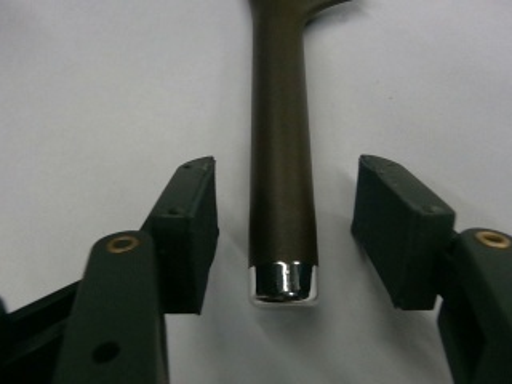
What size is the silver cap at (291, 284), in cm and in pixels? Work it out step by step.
Physical size ~ 1.6 cm
Opposite edges: (252, 284), (316, 284)
Apparent size = 316 - 252 = 64 px
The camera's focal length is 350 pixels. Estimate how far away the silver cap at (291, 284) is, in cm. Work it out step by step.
Distance = focal length * physical size / apparent size = 350 * 1.6 / 64 = 8.8 cm
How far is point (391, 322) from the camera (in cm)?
9.6
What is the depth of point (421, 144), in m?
0.11
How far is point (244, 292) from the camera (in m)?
0.11
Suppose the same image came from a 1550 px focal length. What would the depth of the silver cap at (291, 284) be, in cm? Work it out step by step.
Distance = focal length * physical size / apparent size = 1550 * 1.6 / 64 = 38.8 cm
